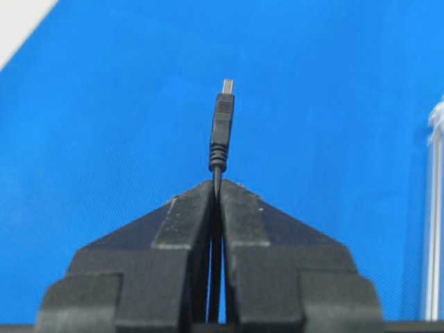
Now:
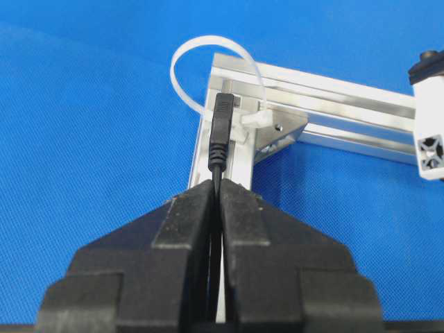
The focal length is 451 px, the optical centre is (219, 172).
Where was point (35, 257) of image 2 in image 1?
hidden
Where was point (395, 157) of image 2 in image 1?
out of view
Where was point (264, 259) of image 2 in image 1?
on the gripper
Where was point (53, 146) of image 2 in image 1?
[308, 161]
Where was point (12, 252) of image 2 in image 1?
hidden
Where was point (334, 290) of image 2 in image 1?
on the gripper
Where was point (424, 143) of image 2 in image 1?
out of view
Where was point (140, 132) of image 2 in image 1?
[380, 153]
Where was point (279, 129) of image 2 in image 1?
out of view
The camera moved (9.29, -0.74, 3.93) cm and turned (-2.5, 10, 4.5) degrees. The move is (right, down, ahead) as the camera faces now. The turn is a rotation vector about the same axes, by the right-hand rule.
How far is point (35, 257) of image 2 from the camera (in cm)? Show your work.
Same point in image 1: hidden, so can't triangulate
Estimated depth ~ 20.9 cm
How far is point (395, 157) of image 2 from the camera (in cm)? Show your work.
Same point in image 1: out of view, so can't triangulate
Estimated depth ~ 27.1 cm
